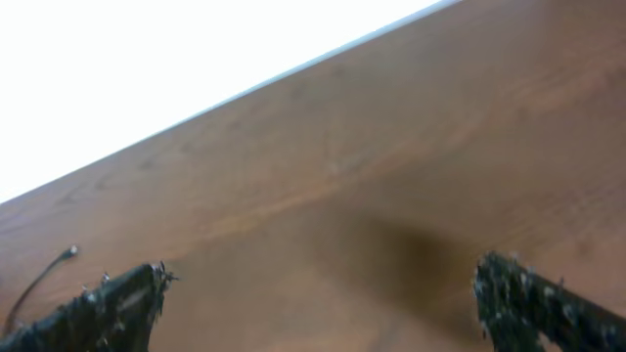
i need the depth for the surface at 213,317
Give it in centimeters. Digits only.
37.3

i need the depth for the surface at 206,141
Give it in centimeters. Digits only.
60.9

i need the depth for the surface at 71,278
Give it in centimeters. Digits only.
49.8

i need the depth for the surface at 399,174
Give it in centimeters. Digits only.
40.9

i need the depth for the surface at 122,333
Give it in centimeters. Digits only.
8.2

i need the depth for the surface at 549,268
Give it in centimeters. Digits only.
28.8

